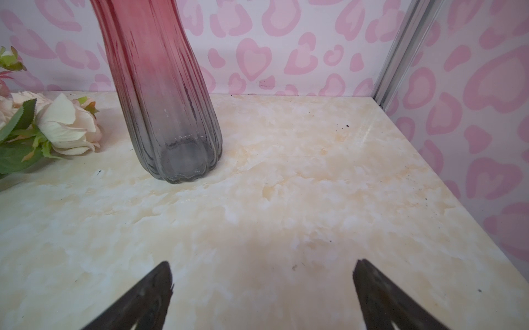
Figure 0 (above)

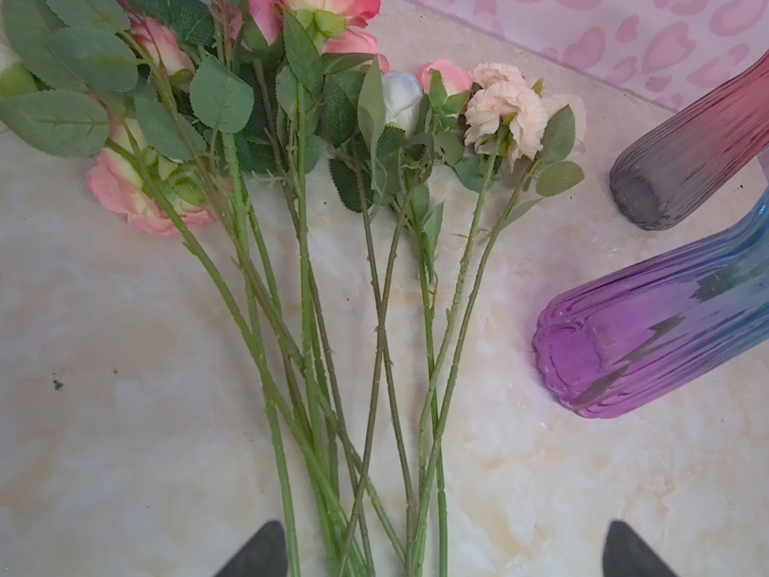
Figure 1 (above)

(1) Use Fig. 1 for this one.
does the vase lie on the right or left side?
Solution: right
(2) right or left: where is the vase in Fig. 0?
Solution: left
